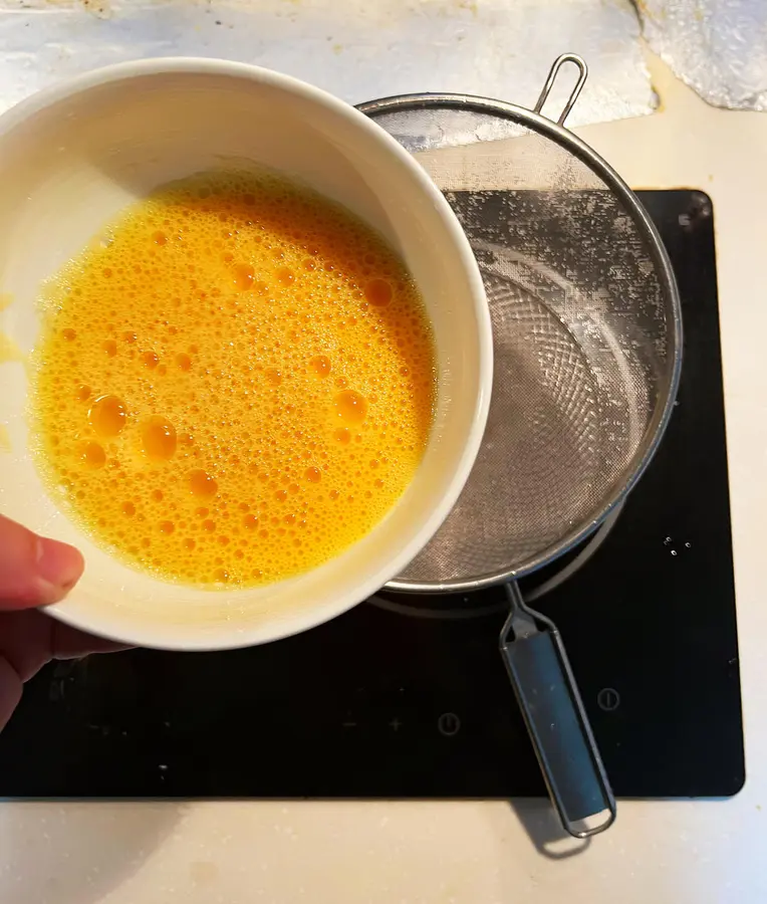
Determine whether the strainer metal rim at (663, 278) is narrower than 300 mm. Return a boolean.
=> True
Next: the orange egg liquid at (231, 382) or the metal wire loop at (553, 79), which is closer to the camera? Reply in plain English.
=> Comparing the orange egg liquid at (231, 382) and the metal wire loop at (553, 79), the smaller distance from the camera belongs to the orange egg liquid.
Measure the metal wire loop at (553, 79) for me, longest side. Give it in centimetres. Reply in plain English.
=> The true length of the metal wire loop at (553, 79), not its pixel size, is 2.8 cm.
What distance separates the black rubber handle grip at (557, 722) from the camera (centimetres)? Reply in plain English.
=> The distance from the camera to the black rubber handle grip at (557, 722) is 36.7 cm.
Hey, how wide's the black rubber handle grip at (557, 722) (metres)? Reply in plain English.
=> A grasp on the black rubber handle grip at (557, 722) requires a jaw opening of about 0.022 m.
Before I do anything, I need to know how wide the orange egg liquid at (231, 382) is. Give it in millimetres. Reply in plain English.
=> Measured across, the orange egg liquid at (231, 382) comes to 118 mm.
